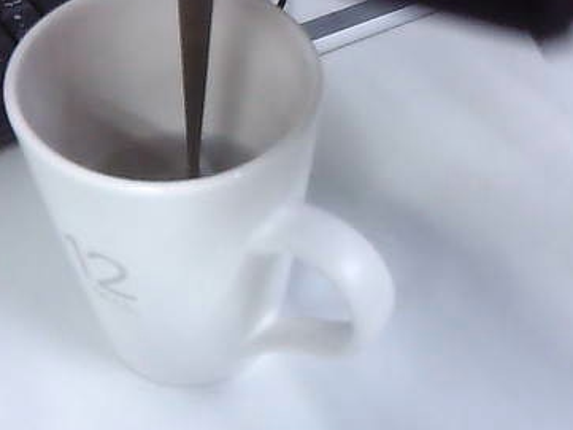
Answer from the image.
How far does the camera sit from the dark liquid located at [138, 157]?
9.1 inches.
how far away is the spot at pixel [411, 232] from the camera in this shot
12.4 inches.
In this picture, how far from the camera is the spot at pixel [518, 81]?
15.0 inches.
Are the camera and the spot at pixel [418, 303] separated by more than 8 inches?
Yes.
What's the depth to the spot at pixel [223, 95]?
8.8 inches.
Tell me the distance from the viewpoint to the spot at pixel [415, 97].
14.6 inches.
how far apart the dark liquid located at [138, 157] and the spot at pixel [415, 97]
7.2 inches.
